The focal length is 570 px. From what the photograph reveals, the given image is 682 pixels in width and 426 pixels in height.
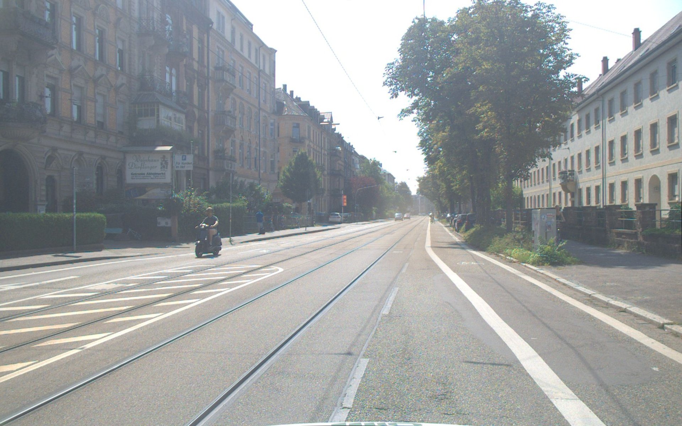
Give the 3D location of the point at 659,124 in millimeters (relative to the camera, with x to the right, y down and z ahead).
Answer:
(18161, -4691, 33267)

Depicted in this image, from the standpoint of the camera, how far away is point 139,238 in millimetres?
28743

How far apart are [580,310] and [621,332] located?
1594 mm

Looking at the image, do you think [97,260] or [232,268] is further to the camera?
[97,260]

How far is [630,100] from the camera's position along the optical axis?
38158mm

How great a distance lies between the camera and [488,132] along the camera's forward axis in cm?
2481

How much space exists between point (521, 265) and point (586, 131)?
36.3 meters

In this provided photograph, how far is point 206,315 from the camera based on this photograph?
8.66 m

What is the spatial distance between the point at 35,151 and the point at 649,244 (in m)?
26.6

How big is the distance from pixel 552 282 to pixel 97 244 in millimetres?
17679

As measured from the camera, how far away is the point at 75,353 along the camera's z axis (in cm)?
637

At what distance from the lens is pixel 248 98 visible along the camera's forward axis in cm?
6038

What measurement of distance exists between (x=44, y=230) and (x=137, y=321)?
13713 mm

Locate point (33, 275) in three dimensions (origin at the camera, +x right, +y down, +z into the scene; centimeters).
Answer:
(-789, 159, 1443)

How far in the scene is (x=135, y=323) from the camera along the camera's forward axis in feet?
26.3

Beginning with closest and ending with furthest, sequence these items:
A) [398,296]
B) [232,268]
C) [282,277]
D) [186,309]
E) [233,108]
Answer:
[186,309] < [398,296] < [282,277] < [232,268] < [233,108]

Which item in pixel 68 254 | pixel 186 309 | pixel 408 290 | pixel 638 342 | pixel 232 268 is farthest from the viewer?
pixel 68 254

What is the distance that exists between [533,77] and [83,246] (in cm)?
1830

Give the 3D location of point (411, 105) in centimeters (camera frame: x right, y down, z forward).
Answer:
(415, -632, 3661)

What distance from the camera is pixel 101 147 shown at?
32.9 metres

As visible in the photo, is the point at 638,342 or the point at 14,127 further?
the point at 14,127

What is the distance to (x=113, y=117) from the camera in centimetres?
3455

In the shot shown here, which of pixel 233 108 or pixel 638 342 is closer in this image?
pixel 638 342
